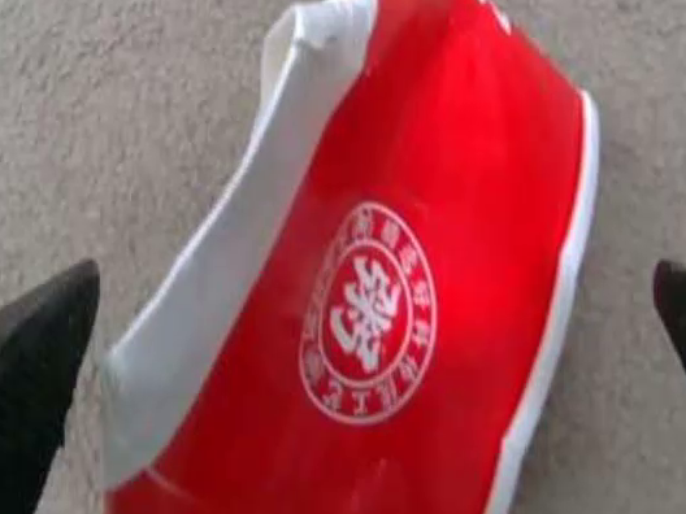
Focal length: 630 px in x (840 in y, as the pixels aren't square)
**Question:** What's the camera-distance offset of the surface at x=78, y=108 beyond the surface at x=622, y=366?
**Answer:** 3.5 cm.

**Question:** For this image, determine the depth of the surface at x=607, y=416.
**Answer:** 15.9 cm.

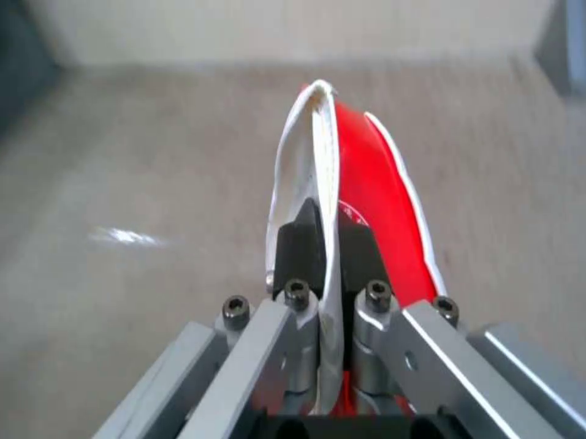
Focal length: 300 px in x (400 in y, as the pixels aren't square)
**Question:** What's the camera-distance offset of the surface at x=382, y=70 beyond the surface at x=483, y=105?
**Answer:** 7.9 cm.

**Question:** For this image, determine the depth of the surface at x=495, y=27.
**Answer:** 55.7 cm.

